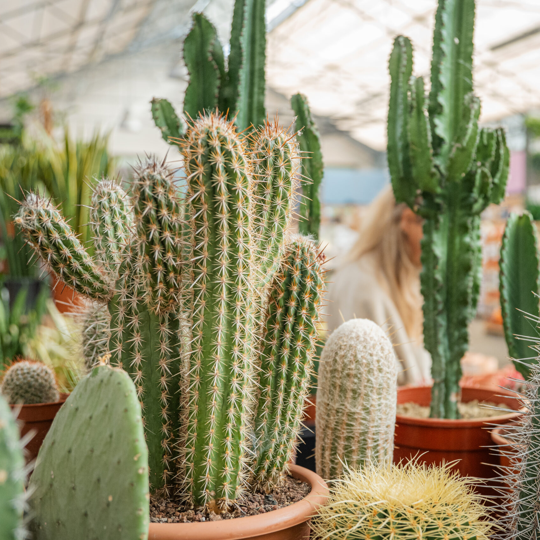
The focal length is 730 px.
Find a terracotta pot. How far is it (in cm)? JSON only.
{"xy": [452, 434], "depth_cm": 117.2}
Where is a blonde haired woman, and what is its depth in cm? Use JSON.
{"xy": [385, 283], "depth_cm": 254.1}
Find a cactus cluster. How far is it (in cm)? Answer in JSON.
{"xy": [202, 304], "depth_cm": 86.5}
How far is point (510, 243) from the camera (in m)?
1.263
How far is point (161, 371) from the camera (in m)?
0.891
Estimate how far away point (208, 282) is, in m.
0.862
